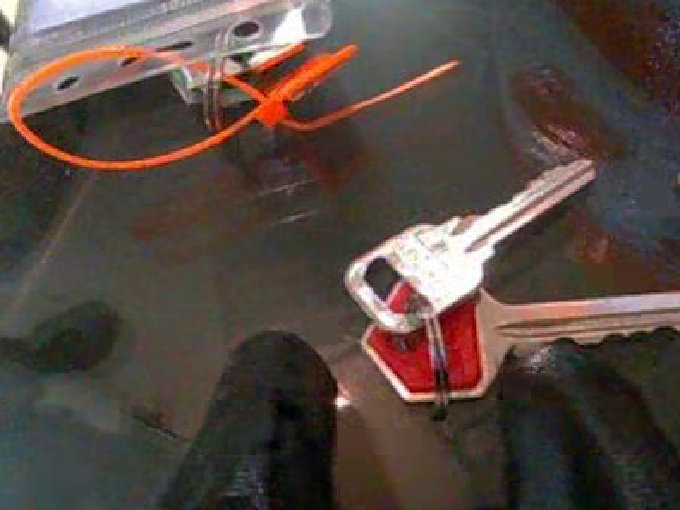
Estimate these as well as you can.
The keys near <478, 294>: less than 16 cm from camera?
Yes.
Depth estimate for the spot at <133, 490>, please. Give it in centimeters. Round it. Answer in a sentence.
Looking through the camera, the spot at <133, 490> is about 12 cm away.
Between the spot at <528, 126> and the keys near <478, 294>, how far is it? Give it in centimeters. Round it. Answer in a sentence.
From the keys near <478, 294> to the spot at <528, 126> it is 4 cm.
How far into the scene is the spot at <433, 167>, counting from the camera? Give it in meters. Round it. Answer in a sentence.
Seen from the camera, the spot at <433, 167> lies at a depth of 0.13 m.
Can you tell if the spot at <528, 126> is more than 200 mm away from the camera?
No.
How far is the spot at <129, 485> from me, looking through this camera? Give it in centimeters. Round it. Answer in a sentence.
From the viewpoint of this photo, the spot at <129, 485> is 12 cm away.
